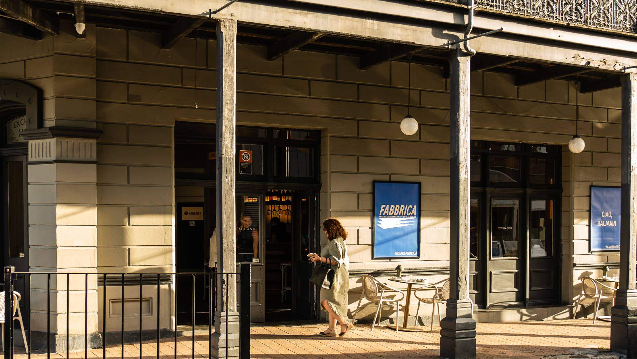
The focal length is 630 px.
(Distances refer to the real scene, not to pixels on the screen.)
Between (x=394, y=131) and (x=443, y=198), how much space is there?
4.68ft

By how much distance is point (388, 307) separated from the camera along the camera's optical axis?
9852 millimetres

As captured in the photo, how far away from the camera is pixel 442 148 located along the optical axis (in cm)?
1045

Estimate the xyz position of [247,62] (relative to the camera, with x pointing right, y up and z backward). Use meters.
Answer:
(-1.00, 1.65, -9.01)

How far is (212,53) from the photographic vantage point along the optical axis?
348 inches

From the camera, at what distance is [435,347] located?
328 inches

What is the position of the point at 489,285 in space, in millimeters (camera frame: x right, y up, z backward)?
(2973, -1837, -11039)

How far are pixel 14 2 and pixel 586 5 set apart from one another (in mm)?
7187

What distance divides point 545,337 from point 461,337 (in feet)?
8.64

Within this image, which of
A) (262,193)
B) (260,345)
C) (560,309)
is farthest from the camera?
(560,309)

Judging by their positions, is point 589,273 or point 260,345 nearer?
point 260,345

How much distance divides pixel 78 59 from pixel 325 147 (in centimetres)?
369

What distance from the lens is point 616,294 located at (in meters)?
8.92

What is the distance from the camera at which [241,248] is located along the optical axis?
9.52 meters

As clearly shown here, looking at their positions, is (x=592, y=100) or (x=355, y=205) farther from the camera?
(x=592, y=100)

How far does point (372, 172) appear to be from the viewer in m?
9.87

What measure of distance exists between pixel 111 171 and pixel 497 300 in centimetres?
688

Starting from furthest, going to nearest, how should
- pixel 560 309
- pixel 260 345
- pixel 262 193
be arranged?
pixel 560 309, pixel 262 193, pixel 260 345

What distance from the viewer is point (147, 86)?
842 cm

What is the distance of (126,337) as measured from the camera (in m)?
8.16

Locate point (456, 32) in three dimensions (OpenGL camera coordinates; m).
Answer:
(1.73, 1.83, -7.95)

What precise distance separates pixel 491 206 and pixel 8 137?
777 cm

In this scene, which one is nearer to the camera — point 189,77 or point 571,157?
point 189,77
